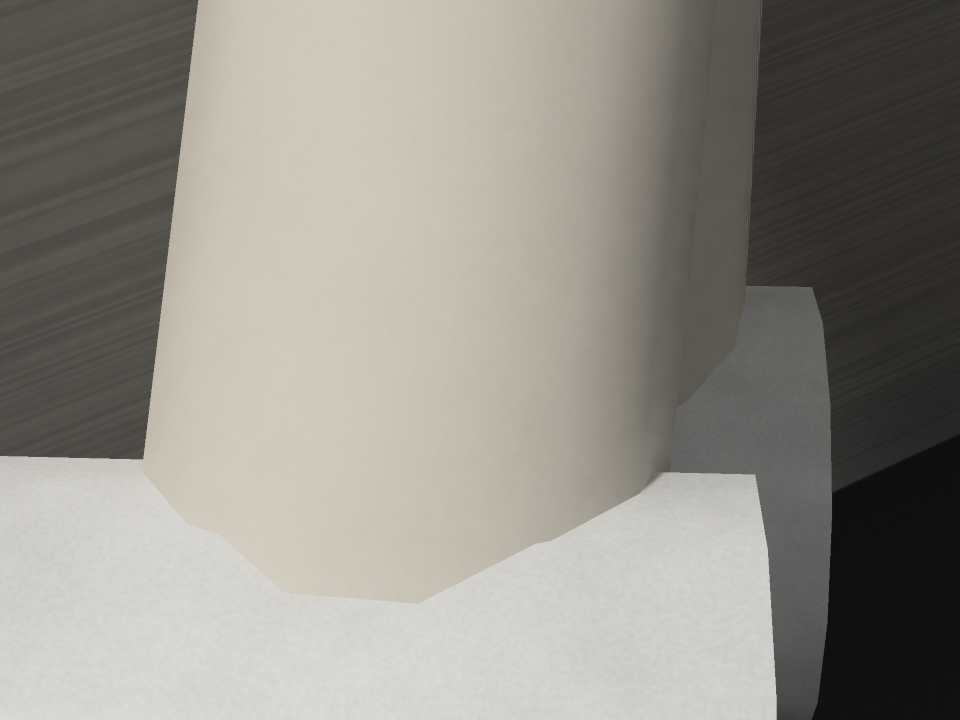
Query: So which is further, the spot at pixel (0, 485) or the spot at pixel (735, 56)?
Result: The spot at pixel (735, 56)
Query: So which is further, the spot at pixel (903, 80) or the spot at pixel (155, 322)?
Result: The spot at pixel (903, 80)
Query: What distance separates the spot at pixel (155, 322) from the spot at pixel (0, 485)?
Result: 213 mm
Query: How far back from the lens is the spot at pixel (499, 508)?
Result: 236 mm
Query: Would you say the spot at pixel (266, 367) sits under 310 mm away from the camera? Answer yes or no.
Result: Yes
Query: What's the z-distance of the spot at pixel (627, 20) from the camera?
Result: 247 mm
